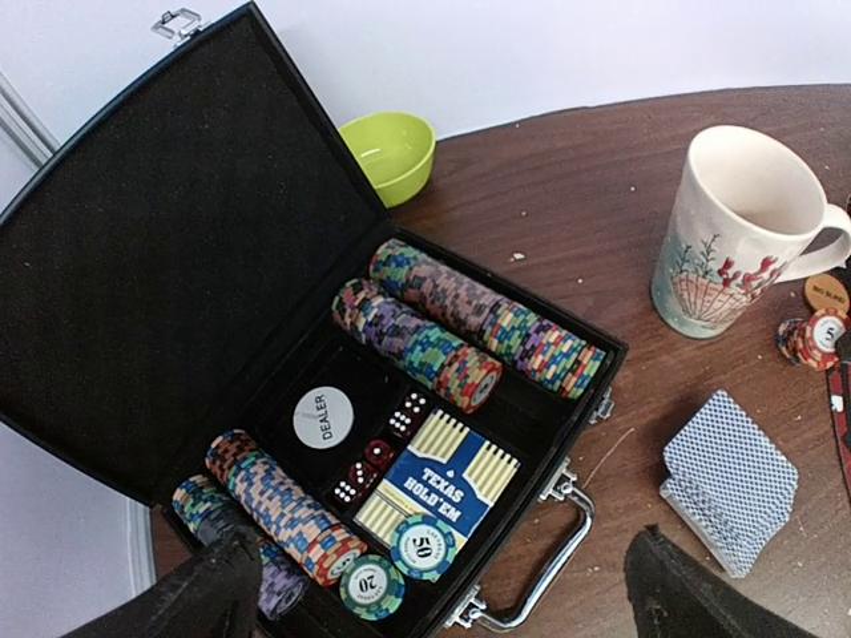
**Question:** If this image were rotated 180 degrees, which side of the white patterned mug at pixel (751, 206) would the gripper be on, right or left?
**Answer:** right

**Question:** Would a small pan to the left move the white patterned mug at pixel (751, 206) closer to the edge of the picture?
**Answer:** yes

